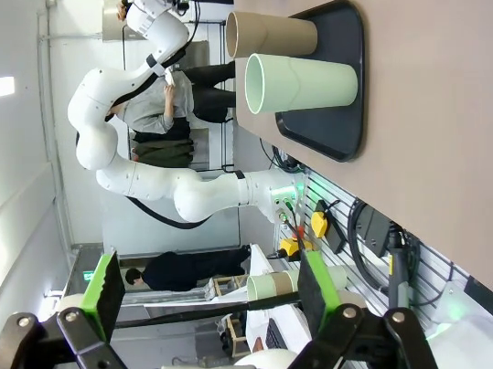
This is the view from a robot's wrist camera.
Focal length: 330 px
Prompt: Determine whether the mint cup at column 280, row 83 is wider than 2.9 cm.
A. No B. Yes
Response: B

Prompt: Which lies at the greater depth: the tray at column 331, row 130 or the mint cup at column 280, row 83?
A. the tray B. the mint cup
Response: A

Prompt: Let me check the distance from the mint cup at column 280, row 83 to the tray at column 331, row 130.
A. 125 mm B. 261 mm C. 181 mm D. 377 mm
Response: C

